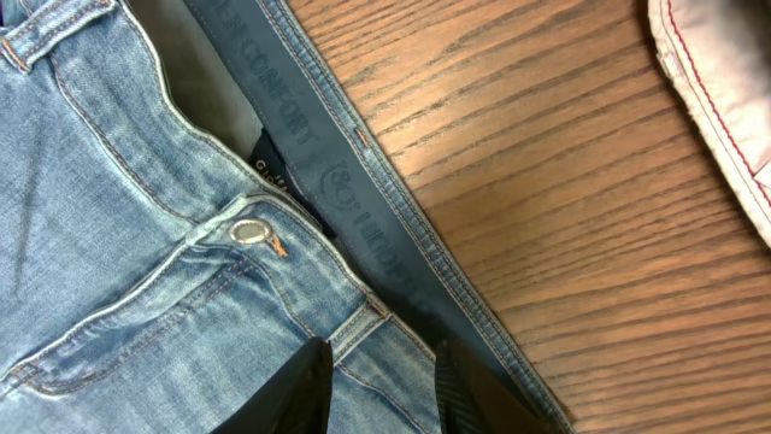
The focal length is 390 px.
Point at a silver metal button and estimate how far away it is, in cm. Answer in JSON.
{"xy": [249, 230], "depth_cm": 16.5}
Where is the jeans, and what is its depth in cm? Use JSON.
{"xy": [177, 275], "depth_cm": 17.8}
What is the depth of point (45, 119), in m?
0.17
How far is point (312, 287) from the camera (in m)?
0.17
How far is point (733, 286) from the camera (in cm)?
16.3
